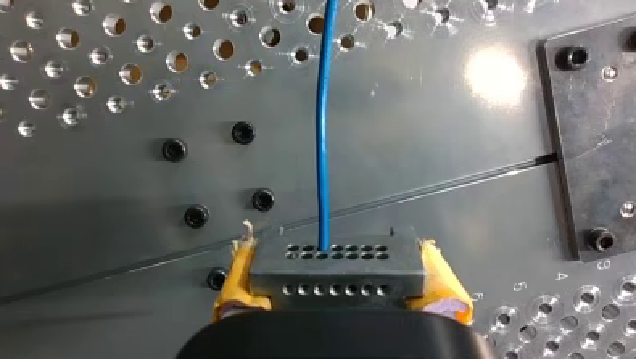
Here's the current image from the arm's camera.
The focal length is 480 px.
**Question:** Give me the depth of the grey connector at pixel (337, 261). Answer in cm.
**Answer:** 11.5 centimetres.

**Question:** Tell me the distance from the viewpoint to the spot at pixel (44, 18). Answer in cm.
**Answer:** 20.1 centimetres.

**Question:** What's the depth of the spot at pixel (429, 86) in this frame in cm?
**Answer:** 20.6 centimetres.

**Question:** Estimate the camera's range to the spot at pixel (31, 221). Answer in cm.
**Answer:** 21.7 centimetres.

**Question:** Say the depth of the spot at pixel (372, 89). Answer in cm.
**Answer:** 20.7 centimetres.

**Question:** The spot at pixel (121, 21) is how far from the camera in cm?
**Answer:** 20.2 centimetres.

